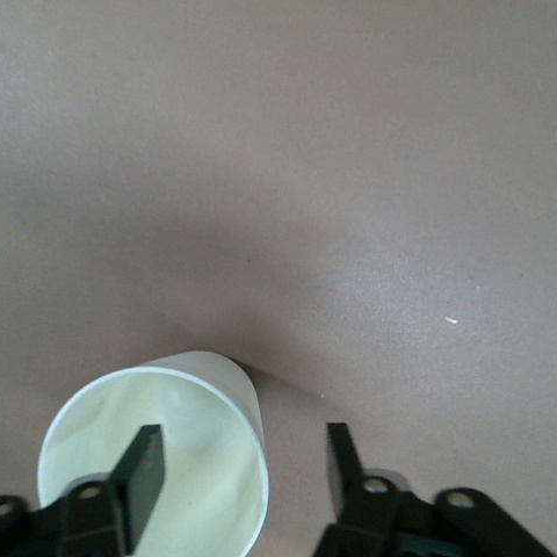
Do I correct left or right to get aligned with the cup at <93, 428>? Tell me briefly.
Should be left.

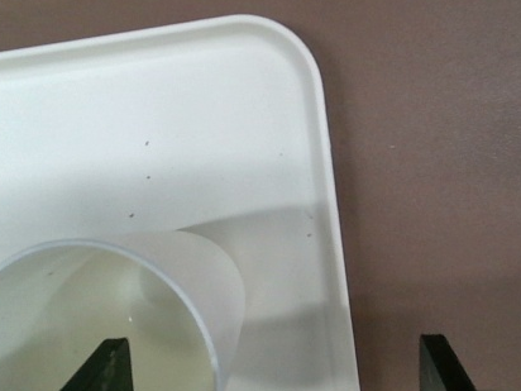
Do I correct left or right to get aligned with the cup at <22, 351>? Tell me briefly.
Should be left.

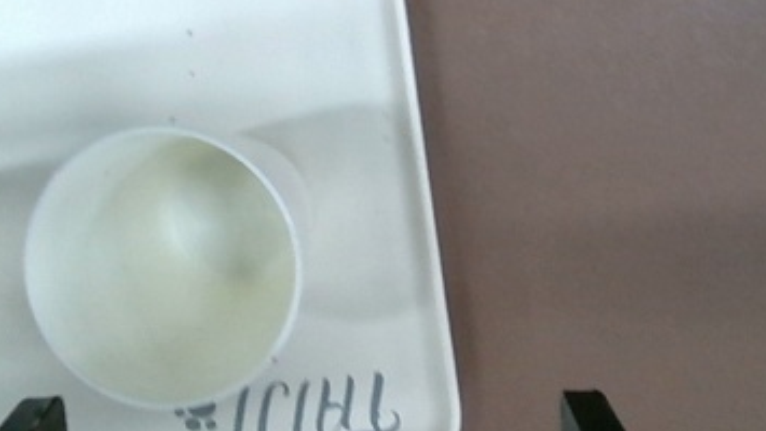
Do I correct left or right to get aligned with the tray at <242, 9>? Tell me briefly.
Should be left.

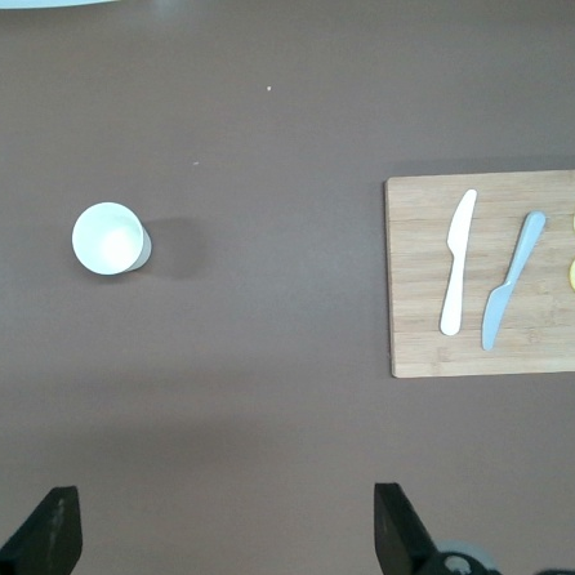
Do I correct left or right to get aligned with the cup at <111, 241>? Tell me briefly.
Should be left.

